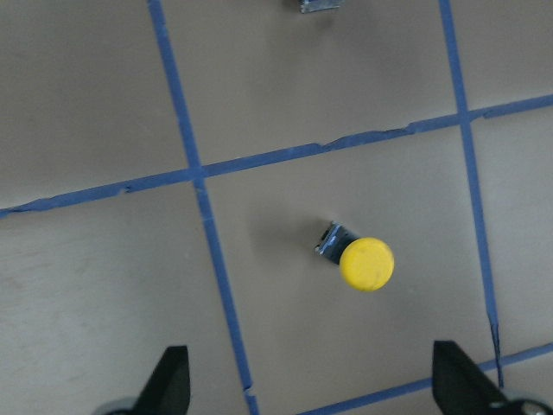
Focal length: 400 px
The yellow cap width in centimeters?
Answer: I'd say 3.7 centimetres.
How far off is the yellow cap from whoever took this picture in centimeters?
Answer: It's 27.9 centimetres away.
